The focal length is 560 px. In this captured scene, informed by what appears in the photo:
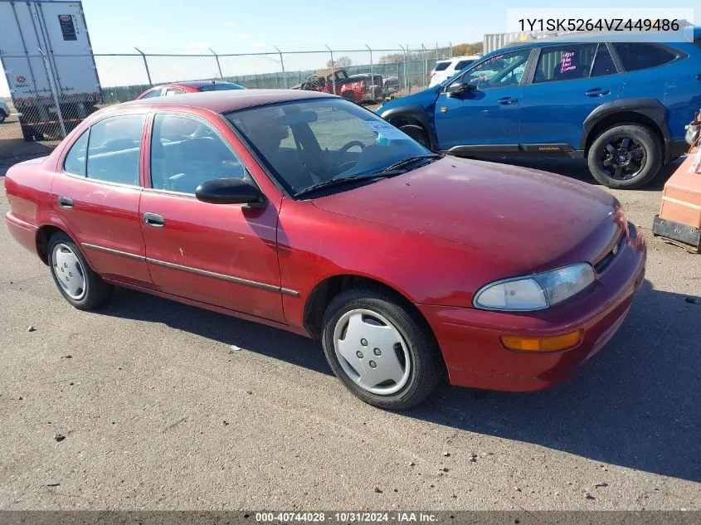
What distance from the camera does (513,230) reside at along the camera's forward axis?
270cm

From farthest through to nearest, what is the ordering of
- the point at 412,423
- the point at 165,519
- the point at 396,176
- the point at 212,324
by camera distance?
1. the point at 212,324
2. the point at 396,176
3. the point at 412,423
4. the point at 165,519

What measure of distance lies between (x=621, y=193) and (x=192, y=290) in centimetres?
521

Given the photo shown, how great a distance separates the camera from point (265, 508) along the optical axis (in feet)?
7.89

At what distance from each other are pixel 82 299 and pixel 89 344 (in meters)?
0.65

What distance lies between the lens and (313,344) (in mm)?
3760

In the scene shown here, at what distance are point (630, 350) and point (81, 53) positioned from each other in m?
17.9

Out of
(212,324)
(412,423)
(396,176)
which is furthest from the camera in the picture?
(212,324)

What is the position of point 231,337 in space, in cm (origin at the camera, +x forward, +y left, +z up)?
(396, 85, -53)

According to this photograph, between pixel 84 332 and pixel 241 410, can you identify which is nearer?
pixel 241 410

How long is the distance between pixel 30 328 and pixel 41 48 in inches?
589

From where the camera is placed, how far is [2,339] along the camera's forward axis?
13.7 feet

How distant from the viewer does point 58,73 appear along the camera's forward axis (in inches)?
639

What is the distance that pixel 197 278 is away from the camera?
3520mm

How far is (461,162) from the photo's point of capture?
12.6 ft

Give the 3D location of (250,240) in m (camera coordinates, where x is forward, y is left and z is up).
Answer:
(3.15, 0.56, 0.12)

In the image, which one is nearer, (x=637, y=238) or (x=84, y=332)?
(x=637, y=238)

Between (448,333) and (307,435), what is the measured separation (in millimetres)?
911

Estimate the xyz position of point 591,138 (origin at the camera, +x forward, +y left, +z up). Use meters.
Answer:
(6.79, -2.94, 1.51)

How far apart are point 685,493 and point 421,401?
1.20 metres

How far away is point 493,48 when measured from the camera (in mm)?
24656

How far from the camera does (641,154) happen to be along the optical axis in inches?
258

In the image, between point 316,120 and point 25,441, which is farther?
point 316,120
